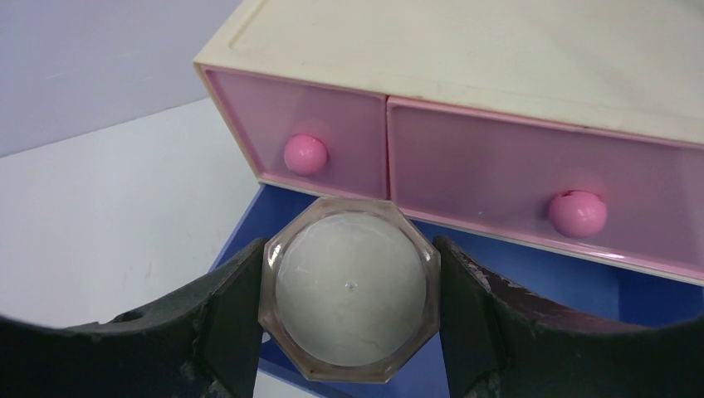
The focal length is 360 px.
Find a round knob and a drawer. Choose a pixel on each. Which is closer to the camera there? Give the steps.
Round knob: at (578, 211), depth ≈ 12.8 cm
Drawer: at (309, 128), depth ≈ 15.3 cm
Comparison: 12.8 < 15.3
Closer: round knob
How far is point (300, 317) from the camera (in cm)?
11.8
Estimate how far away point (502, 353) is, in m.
0.073
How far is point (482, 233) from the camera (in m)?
0.172
